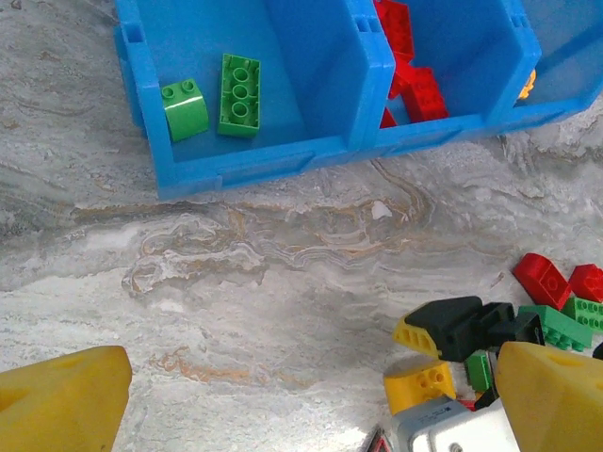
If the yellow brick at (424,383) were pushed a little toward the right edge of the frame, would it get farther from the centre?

Yes

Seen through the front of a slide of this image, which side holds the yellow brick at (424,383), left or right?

Right

